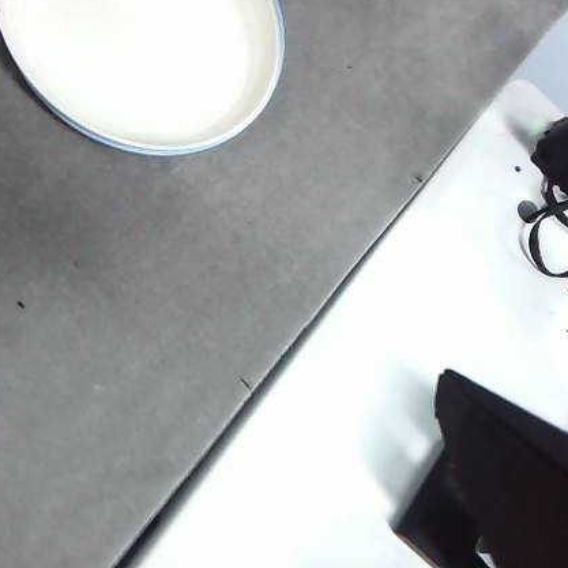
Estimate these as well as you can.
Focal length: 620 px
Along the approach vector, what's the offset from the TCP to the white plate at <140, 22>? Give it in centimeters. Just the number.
37.9
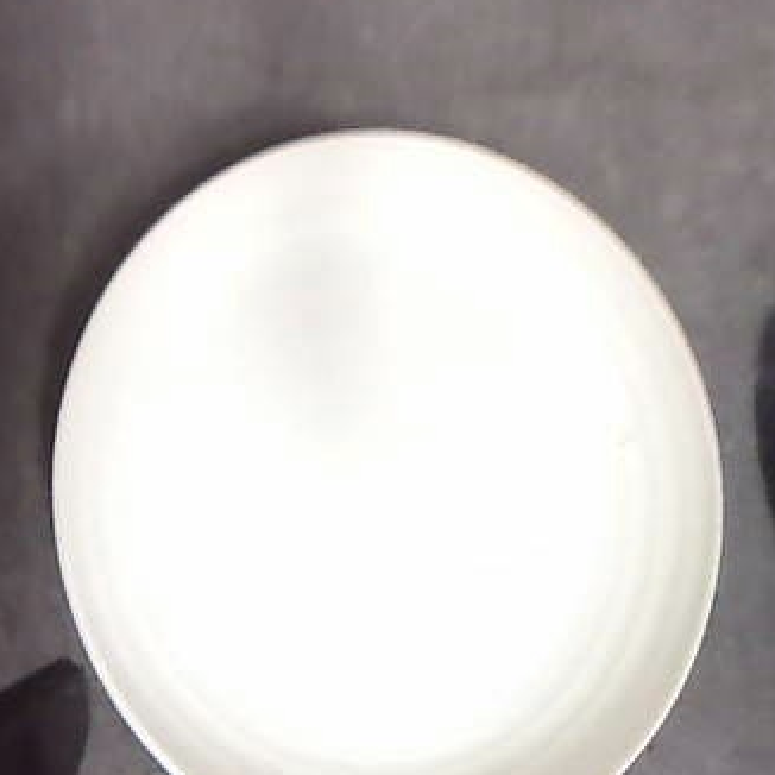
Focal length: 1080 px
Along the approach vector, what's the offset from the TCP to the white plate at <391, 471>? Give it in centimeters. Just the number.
19.1
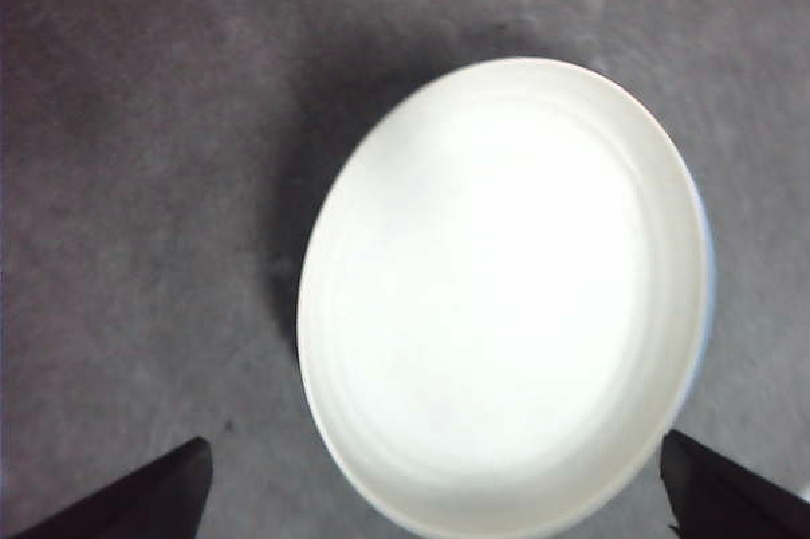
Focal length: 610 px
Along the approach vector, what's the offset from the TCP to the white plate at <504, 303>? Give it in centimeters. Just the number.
15.9
